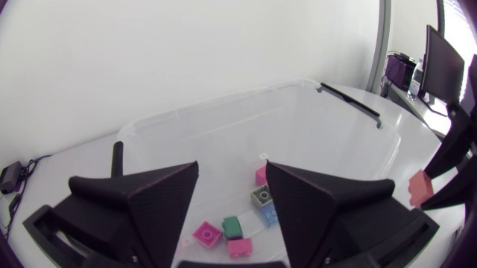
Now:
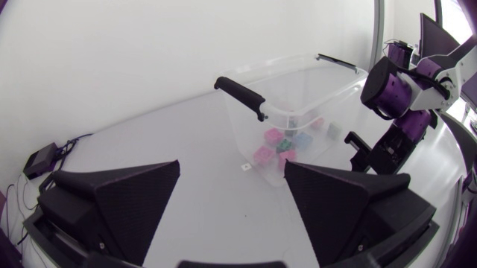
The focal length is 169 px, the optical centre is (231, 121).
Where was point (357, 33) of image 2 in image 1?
[355, 42]
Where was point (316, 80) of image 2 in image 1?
[301, 121]
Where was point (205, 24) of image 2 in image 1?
[160, 29]
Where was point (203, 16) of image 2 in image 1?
[159, 20]
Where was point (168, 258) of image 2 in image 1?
out of view
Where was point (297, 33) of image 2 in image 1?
[285, 40]
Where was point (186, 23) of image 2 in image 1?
[137, 30]
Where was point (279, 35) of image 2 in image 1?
[260, 42]
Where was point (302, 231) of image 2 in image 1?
out of view
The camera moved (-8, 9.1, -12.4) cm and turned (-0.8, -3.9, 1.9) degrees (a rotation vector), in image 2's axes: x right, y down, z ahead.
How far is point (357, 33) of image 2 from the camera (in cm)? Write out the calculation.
Same point in image 1: (355, 42)
Lens distortion: too large to triangulate
Estimated depth ≈ 82.8 cm
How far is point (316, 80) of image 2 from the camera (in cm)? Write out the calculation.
Same point in image 1: (301, 121)
Lens distortion: too large to triangulate
Estimated depth ≈ 36.4 cm
